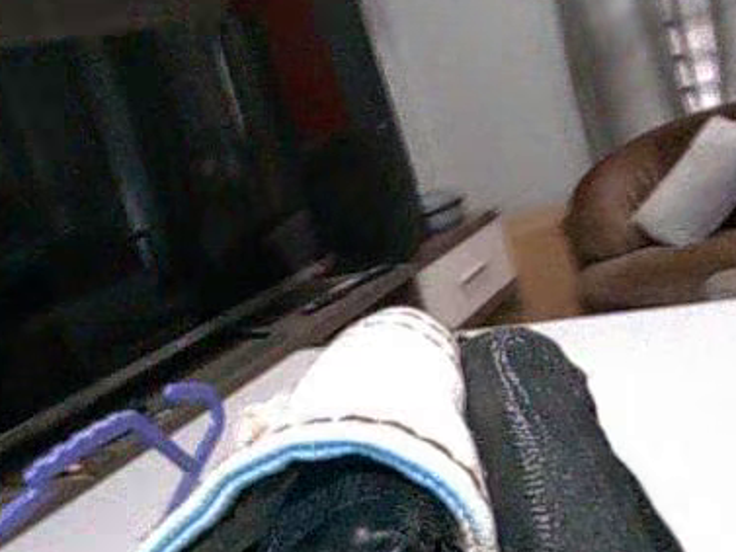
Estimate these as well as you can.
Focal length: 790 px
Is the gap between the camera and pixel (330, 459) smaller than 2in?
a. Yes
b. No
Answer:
b
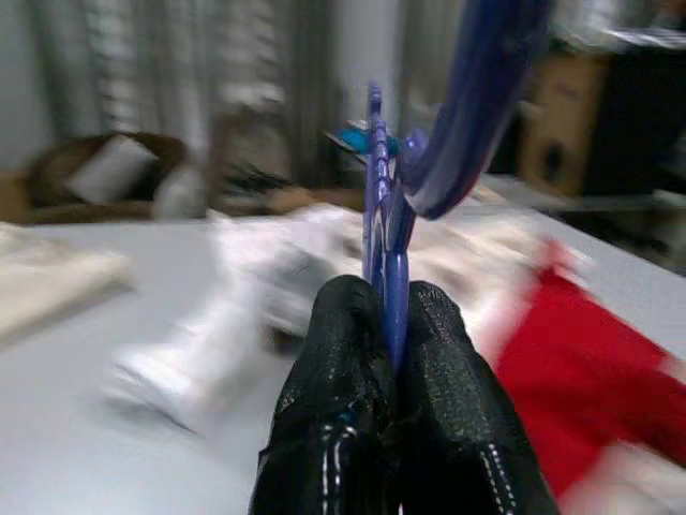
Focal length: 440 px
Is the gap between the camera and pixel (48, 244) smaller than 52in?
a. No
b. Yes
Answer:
b
